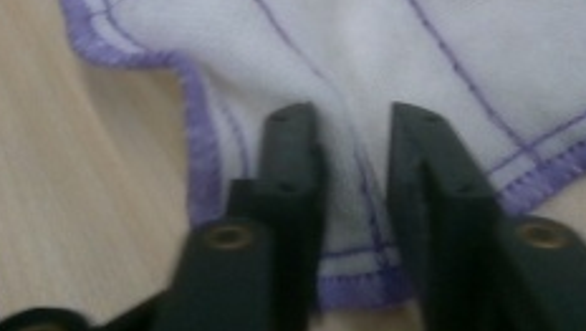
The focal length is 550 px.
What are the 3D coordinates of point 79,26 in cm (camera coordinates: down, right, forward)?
(-3.5, -5.4, 13.7)

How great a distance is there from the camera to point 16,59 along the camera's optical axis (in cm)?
14.2

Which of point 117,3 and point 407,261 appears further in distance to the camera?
point 117,3

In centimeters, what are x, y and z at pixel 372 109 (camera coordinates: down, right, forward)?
(-1.1, 1.6, 11.2)

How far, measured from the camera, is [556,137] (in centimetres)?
11.8

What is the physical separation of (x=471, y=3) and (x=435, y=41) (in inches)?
0.52

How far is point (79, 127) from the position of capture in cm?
13.5

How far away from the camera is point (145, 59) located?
0.372 ft

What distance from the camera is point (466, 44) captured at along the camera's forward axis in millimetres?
126

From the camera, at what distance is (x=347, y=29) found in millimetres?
127

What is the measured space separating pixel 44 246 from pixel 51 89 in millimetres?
39

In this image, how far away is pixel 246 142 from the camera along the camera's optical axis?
0.10 meters

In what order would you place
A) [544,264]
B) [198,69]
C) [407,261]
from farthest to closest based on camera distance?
[198,69] → [407,261] → [544,264]

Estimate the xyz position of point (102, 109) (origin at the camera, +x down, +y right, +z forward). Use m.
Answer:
(-0.014, -0.047, 0.135)

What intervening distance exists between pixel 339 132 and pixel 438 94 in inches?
1.48

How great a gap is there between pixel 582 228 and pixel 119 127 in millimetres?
106

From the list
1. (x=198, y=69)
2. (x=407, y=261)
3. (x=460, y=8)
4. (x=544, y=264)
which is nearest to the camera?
(x=544, y=264)

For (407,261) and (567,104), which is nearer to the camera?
(407,261)

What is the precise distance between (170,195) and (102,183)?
0.02m

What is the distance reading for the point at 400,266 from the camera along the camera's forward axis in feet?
0.30

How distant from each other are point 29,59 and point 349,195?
0.317 feet

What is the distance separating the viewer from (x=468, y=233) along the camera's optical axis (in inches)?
2.83

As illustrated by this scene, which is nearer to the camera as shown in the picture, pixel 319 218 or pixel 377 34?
pixel 319 218
